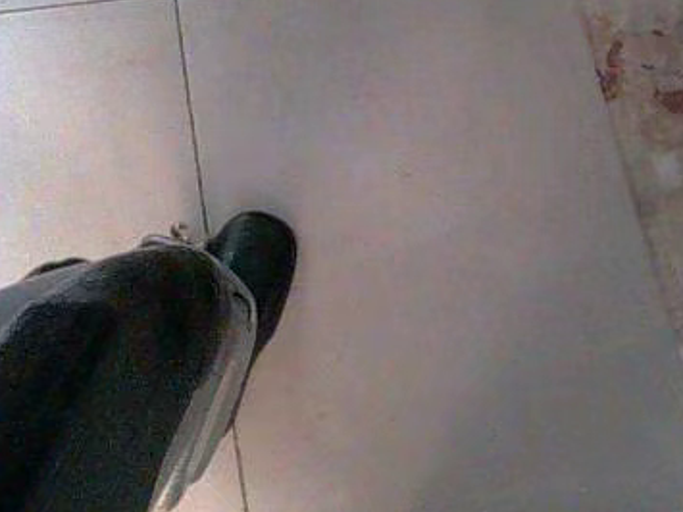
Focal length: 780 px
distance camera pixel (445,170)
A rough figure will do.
Roughly 659 mm.
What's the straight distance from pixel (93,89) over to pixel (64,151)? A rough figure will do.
Roughly 56 mm.
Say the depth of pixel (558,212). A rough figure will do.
Roughly 666 mm.
